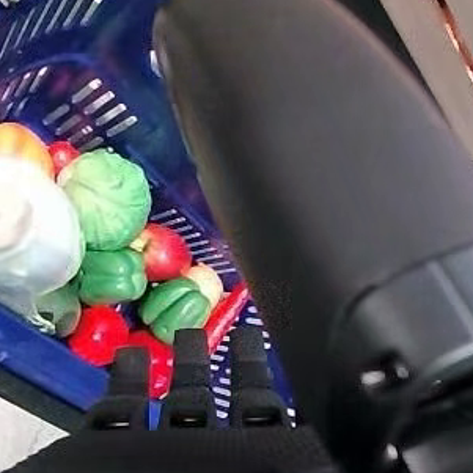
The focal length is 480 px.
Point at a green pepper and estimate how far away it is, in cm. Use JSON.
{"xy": [176, 305], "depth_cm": 53.8}
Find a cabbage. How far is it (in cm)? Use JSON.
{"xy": [104, 183], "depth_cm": 45.6}
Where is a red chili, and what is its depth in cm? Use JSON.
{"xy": [101, 335], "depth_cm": 49.9}
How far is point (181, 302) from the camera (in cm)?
54.0
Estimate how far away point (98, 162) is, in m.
0.46
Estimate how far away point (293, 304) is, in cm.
6.0
